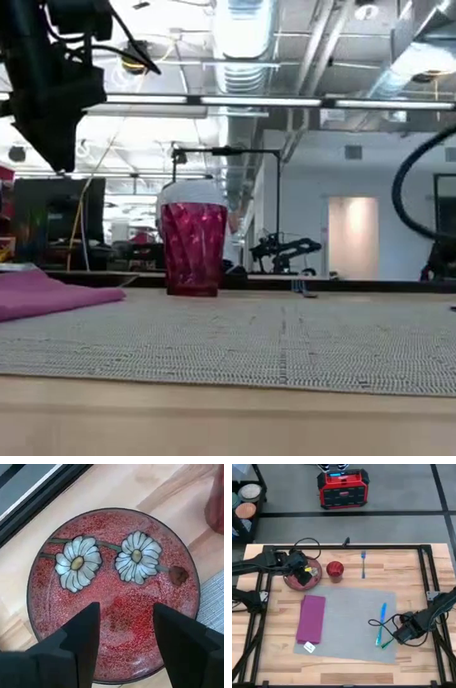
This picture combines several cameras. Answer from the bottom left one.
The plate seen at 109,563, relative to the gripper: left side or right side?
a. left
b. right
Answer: a
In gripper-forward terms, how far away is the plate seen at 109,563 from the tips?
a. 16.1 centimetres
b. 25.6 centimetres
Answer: a
